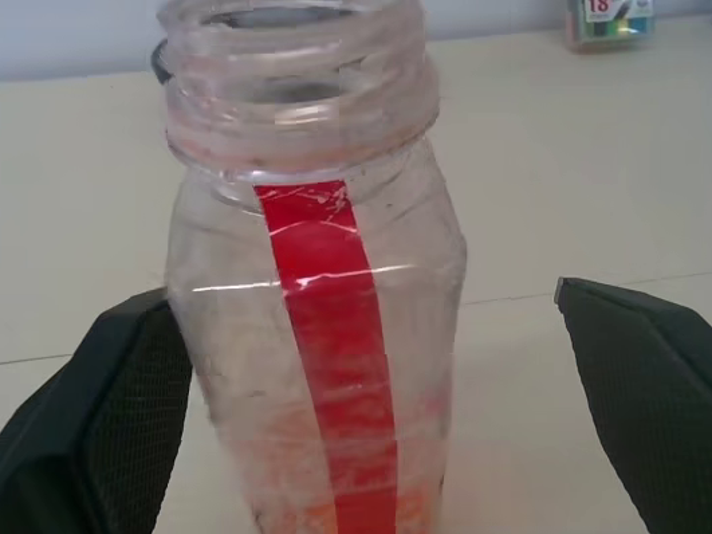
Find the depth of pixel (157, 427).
2.9 inches.
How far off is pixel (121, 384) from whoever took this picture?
Looks like 2.6 inches.
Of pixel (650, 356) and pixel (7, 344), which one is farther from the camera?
Pixel (7, 344).
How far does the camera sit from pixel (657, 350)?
2.9 inches, roughly.
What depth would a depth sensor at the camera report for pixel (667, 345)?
2.8 inches from the camera.
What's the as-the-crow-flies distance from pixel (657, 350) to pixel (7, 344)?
Straight line: 10.2 inches.
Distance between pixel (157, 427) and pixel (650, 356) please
About 2.7 inches, straight-line.
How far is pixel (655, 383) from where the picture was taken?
Roughly 2.9 inches.
